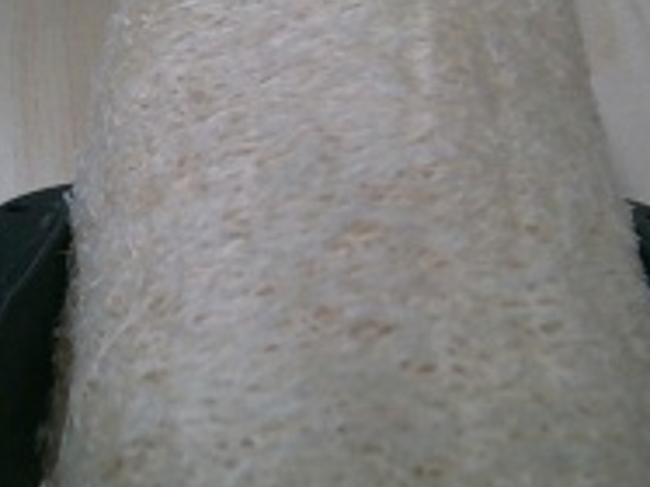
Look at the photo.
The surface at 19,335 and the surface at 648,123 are 4 inches apart.
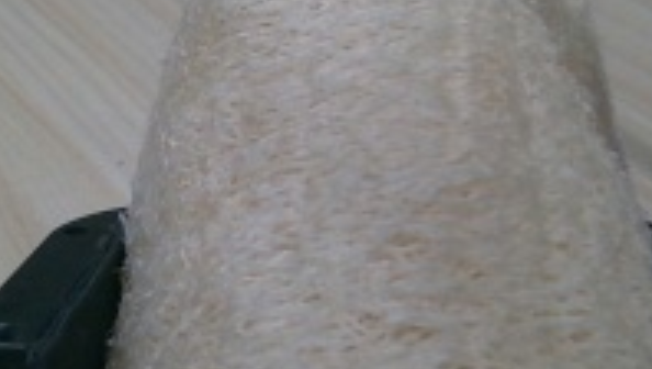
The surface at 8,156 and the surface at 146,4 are 3 inches apart.
